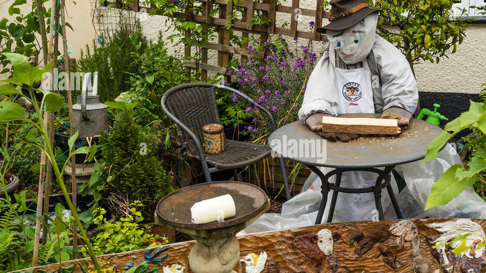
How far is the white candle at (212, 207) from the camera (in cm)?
164.9
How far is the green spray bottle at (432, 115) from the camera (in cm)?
459.0
